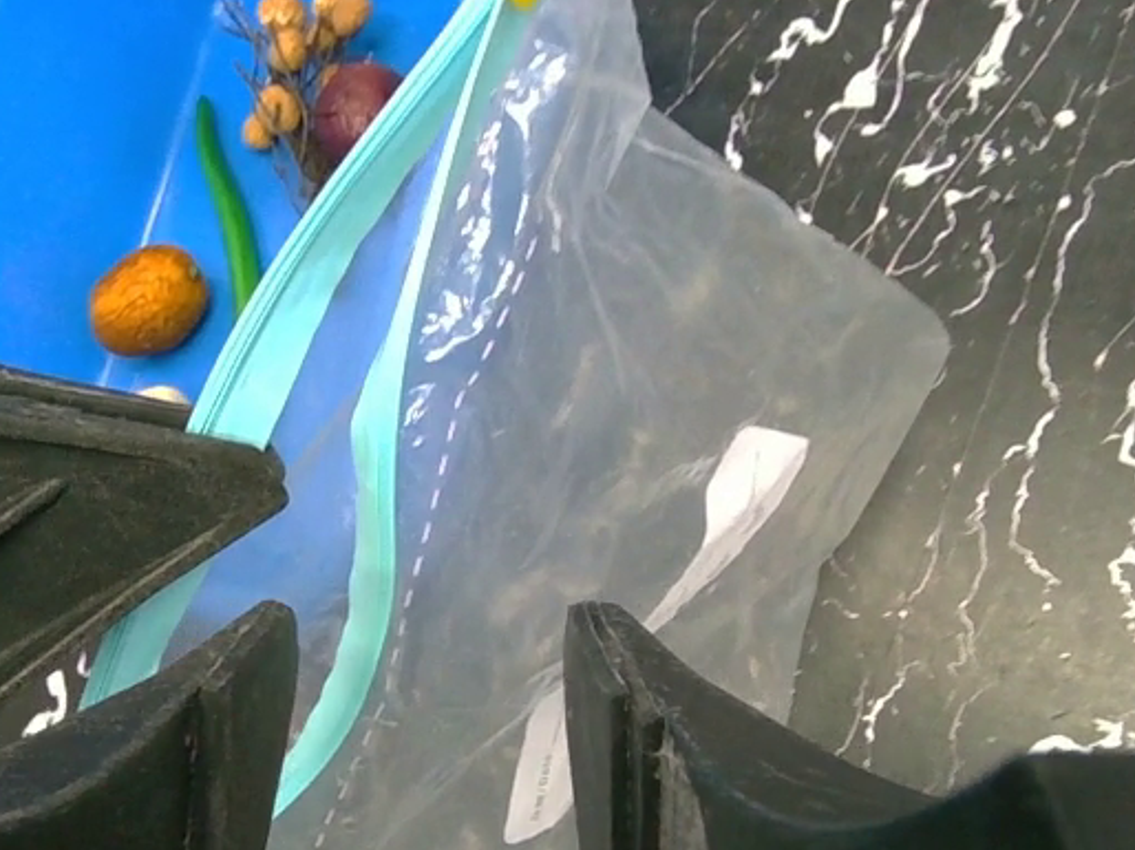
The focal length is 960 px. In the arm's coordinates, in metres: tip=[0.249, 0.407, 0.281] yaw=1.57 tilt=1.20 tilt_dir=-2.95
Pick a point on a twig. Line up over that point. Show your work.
Twig: at (305, 38)
Where the gripper would land: (747, 715)
Error right in the image ≈ -0.183 m
Error up in the image ≈ 0.347 m
Image right, in the arm's axes = (cos(yaw), sin(yaw)) = (cos(1.57), sin(1.57)) = (0.001, 1.000)
Image up, in the arm's axes = (-sin(yaw), cos(yaw)) = (-1.000, 0.001)
Move = error right * image right + error up * image up = -0.183 * (0.001, 1.000) + 0.347 * (-1.000, 0.001) = (-0.347, -0.183) m
Target = tip + move = (0.249, 0.407) + (-0.347, -0.183) = (-0.098, 0.224) m
Length of the move = sqrt((-0.347)^2 + (-0.183)^2) = 0.392 m
Lined up before moving (within 0.02 m)? 0.392 >= 0.02, so no
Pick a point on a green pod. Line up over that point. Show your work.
Green pod: at (226, 204)
Where the gripper would land: (747, 715)
Error right in the image ≈ -0.252 m
Error up in the image ≈ 0.285 m
Image right, in the arm's axes = (cos(yaw), sin(yaw)) = (cos(1.57), sin(1.57)) = (0.001, 1.000)
Image up, in the arm's axes = (-sin(yaw), cos(yaw)) = (-1.000, 0.001)
Move = error right * image right + error up * image up = -0.252 * (0.001, 1.000) + 0.285 * (-1.000, 0.001) = (-0.285, -0.252) m
Target = tip + move = (0.249, 0.407) + (-0.285, -0.252) = (-0.036, 0.155) m
Length of the move = sqrt((-0.285)^2 + (-0.252)^2) = 0.380 m
Lined up before moving (within 0.02 m)? 0.380 >= 0.02, so no
